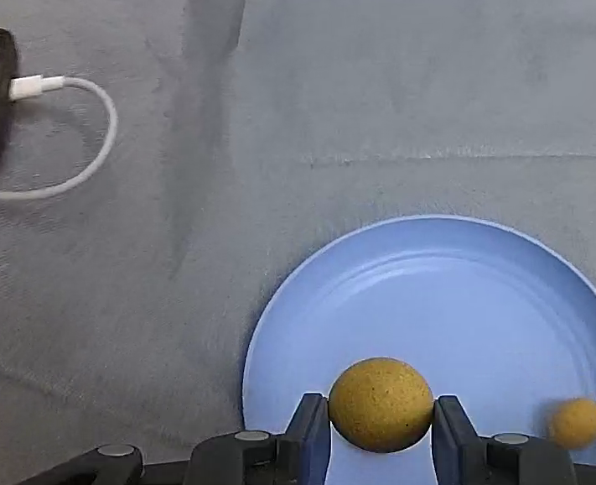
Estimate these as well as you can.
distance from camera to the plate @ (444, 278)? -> Looks like 0.339 metres.
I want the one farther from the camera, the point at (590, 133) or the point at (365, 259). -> The point at (590, 133) is further.
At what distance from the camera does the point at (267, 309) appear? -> I'd estimate 0.317 metres.
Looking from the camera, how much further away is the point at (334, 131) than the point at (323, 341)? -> Estimated 0.095 metres.
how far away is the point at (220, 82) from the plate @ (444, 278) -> 0.202 metres or so.
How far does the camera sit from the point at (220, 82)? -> Approximately 0.417 metres.
